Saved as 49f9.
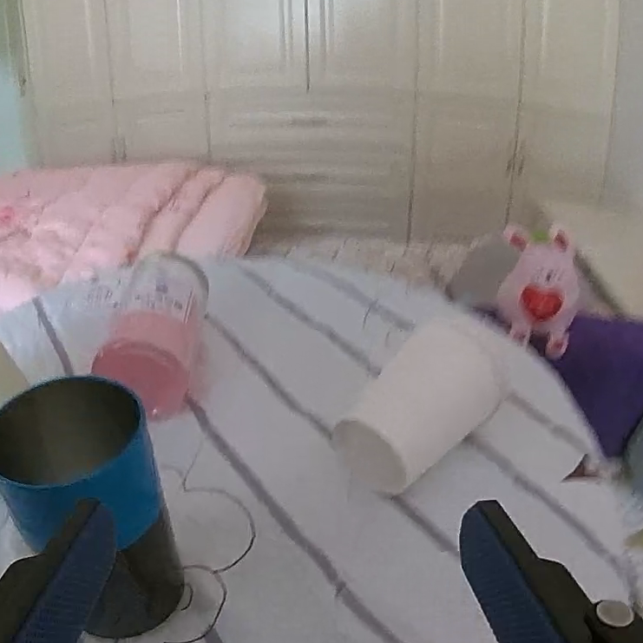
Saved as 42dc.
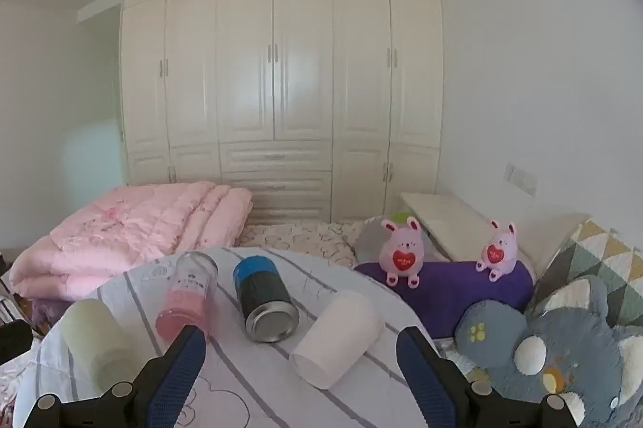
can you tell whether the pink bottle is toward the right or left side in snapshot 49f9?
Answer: left
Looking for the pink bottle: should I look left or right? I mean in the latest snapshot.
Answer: left
